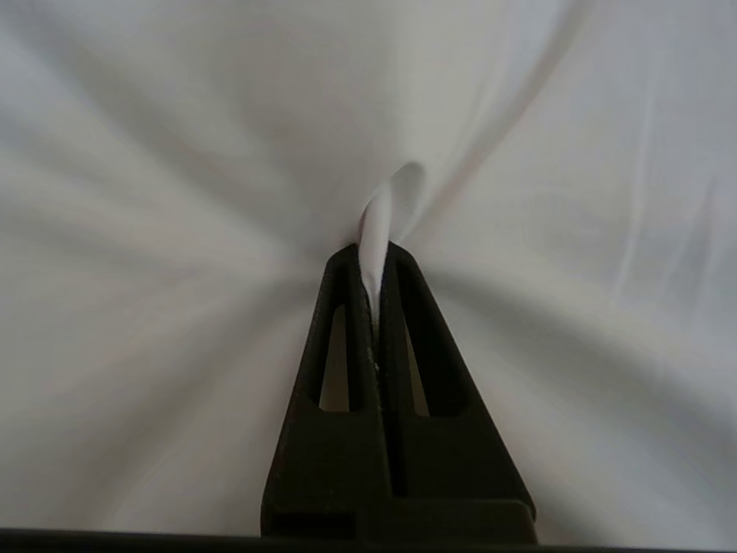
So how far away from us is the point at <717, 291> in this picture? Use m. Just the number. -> 0.144
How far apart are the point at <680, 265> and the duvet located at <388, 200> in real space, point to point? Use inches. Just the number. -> 3.3
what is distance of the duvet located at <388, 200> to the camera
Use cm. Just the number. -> 14.0
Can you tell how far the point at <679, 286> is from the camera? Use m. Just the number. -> 0.143
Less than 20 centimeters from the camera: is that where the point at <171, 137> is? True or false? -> true
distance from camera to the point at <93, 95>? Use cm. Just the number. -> 13.8
